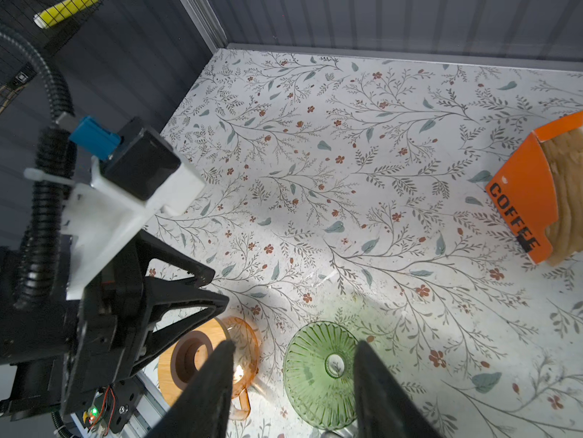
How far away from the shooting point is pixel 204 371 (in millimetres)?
75

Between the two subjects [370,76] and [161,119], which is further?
[161,119]

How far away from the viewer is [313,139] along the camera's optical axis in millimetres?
489

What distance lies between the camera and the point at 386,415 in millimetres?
67

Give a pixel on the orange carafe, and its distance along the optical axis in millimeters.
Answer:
(190,360), 322 millimeters

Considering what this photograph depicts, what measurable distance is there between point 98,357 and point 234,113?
0.56 meters

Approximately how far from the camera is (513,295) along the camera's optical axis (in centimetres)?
30.2

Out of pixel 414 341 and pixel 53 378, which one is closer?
pixel 414 341

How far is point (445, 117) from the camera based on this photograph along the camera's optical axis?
413mm

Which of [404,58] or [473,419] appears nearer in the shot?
[473,419]

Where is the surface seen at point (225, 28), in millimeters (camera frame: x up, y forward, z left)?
(529, 717, 196)

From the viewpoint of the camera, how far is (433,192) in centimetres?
37.6

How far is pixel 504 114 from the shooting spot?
1.252ft

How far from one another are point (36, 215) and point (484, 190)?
18.36 inches

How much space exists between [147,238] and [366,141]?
0.39 metres

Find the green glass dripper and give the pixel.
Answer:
[321, 373]

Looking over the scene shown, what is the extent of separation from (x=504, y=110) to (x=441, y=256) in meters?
0.25

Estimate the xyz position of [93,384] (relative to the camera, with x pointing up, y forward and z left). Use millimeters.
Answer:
(-87, 140, 111)

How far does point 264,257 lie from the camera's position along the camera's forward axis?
43.2 cm

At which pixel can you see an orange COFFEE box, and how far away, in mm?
[524,197], 284 mm
